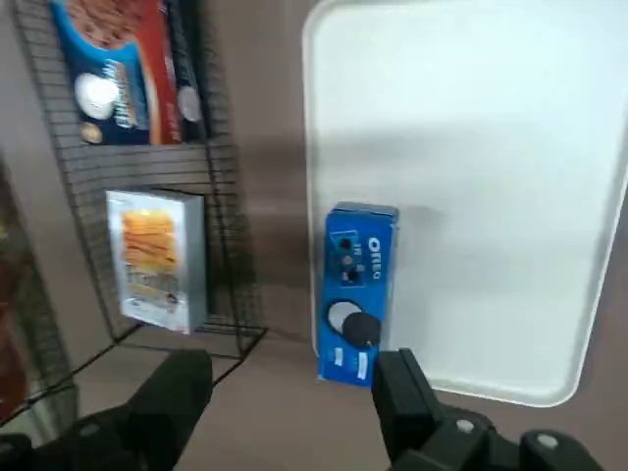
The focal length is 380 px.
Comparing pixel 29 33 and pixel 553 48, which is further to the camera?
pixel 29 33

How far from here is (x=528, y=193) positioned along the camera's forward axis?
1.092 ft

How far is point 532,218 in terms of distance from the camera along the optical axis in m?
0.339

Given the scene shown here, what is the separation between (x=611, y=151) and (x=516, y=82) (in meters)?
0.094

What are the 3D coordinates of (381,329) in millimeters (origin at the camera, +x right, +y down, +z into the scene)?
(59, 83, 351)

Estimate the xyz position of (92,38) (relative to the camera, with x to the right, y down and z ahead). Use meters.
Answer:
(-0.202, -0.181, 0.339)

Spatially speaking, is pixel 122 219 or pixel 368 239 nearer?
pixel 368 239

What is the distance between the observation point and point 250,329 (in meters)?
0.474

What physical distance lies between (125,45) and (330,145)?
203 mm

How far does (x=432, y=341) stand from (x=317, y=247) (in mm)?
160

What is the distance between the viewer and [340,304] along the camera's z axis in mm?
358

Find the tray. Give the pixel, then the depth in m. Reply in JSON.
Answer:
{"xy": [491, 148], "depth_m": 0.330}

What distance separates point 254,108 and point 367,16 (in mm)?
135

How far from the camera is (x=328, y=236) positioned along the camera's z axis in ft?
1.126

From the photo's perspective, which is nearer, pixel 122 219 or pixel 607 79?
pixel 607 79

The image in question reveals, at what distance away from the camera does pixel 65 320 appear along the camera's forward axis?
581mm

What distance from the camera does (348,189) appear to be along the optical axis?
38.1 cm

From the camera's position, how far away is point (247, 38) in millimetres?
362
